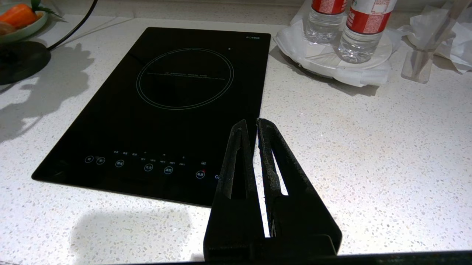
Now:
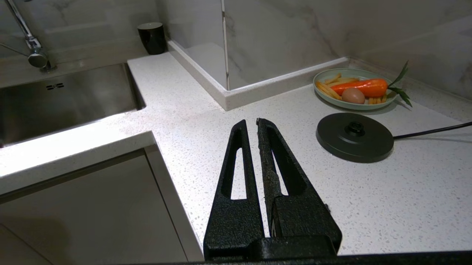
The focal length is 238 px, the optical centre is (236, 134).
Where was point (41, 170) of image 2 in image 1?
out of view
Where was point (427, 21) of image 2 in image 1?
out of view
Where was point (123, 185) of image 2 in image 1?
hidden
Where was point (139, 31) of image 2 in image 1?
out of view
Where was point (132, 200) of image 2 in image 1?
hidden
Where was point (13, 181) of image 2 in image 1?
out of view
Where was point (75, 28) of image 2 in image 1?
out of view
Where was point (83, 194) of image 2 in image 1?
out of view
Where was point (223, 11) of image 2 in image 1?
out of view
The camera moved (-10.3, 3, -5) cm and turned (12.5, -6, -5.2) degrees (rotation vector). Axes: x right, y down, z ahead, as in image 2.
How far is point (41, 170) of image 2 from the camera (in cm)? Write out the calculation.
In image 1: out of view, so can't triangulate
Depth ≈ 45.2 cm
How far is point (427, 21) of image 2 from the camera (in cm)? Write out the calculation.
In image 1: out of view, so can't triangulate
Depth ≈ 50.9 cm
